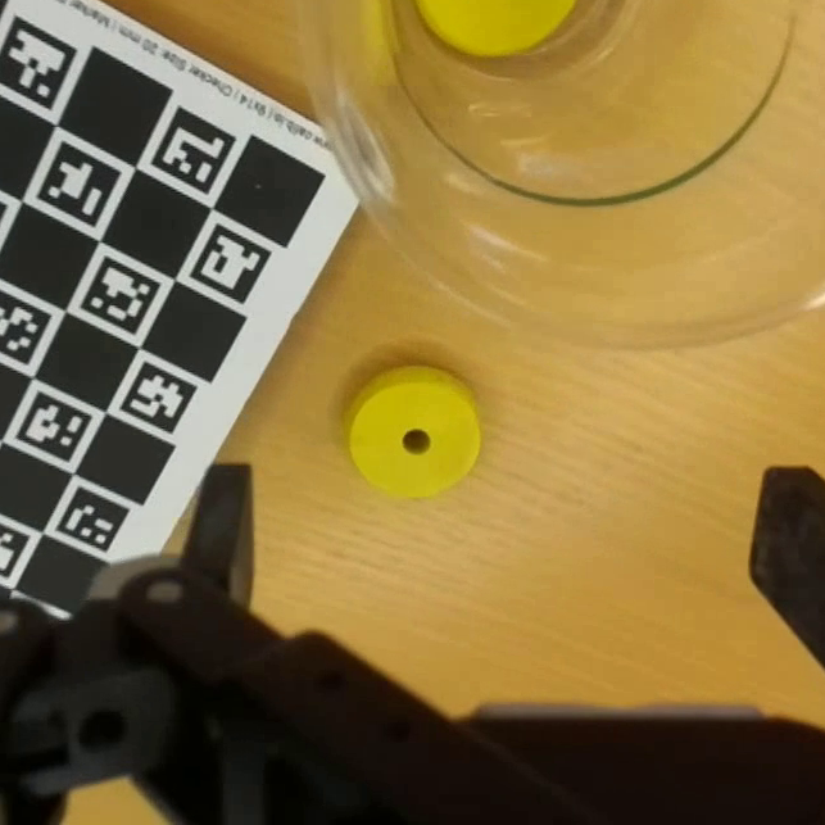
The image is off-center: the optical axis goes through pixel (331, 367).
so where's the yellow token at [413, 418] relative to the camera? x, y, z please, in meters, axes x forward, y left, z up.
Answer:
(0.247, -0.022, -0.013)
